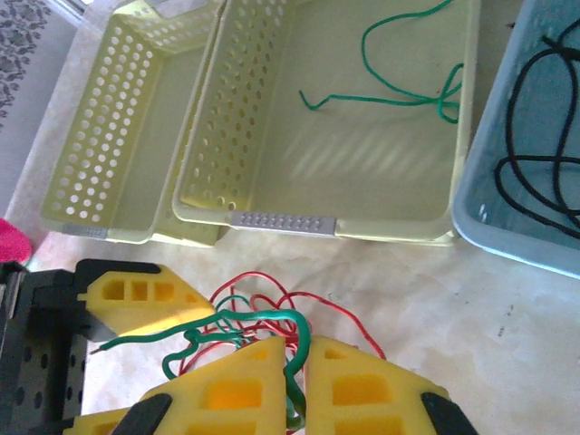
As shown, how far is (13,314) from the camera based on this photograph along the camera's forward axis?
6.05 inches

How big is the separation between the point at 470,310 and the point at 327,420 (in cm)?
20.9

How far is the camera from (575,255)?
144mm

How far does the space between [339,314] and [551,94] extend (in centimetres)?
21.2

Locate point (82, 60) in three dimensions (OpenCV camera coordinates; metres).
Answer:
(-0.389, -0.302, 0.662)

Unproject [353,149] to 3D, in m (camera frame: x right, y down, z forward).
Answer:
(0.055, -0.061, 0.307)

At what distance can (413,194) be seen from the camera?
26.9 centimetres

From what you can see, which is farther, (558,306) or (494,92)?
(558,306)

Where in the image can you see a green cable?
(276, 315)

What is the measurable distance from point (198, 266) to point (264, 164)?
0.124 meters

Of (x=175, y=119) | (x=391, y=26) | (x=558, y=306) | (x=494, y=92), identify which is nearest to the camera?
(x=494, y=92)

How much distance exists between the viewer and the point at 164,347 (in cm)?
35.3

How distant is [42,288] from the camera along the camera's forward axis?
0.527 ft

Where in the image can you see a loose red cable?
[360, 325]

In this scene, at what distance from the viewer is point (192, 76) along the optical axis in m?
0.458

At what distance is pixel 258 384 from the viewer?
69 millimetres

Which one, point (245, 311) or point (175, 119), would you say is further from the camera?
point (175, 119)

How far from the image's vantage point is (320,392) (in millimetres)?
64

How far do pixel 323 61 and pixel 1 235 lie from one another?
0.510m
